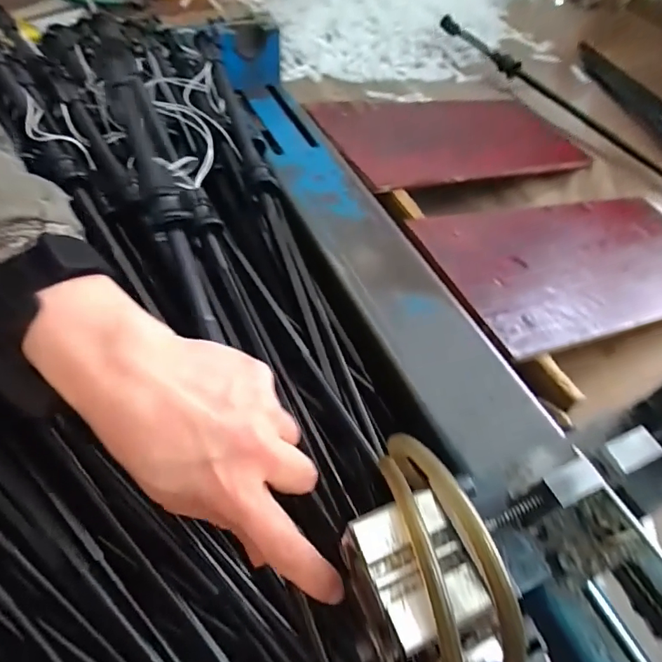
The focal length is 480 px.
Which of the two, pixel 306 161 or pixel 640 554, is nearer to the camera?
pixel 640 554

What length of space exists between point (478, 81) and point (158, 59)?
46.5 cm

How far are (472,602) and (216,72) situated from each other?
48.2cm

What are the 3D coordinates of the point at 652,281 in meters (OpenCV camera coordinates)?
(0.315, -0.048, 0.471)

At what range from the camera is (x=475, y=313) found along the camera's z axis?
38.3cm

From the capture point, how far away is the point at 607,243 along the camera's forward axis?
496 mm

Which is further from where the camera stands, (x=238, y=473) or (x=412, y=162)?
(x=412, y=162)

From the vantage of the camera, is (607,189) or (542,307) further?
(607,189)

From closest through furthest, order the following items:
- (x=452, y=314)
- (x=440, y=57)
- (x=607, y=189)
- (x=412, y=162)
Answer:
(x=452, y=314) < (x=412, y=162) < (x=607, y=189) < (x=440, y=57)

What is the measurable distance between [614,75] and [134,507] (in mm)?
890

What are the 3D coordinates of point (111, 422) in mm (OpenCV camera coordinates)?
(-101, 42, 222)

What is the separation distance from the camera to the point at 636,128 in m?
0.76

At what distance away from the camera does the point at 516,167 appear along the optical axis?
56.4 centimetres

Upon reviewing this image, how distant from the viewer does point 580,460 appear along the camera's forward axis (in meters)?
0.25

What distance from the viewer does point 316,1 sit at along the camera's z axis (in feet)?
2.72

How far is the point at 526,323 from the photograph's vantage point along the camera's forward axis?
1.290ft

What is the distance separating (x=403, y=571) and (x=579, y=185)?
600 mm

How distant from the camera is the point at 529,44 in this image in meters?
0.84

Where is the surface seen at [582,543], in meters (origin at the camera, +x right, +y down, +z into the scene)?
(0.145, 0.123, 0.277)

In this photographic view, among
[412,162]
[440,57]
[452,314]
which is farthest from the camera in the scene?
[440,57]

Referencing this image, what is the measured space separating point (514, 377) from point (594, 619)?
0.491ft

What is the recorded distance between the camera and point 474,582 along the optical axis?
0.20m

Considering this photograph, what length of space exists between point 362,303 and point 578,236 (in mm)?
264
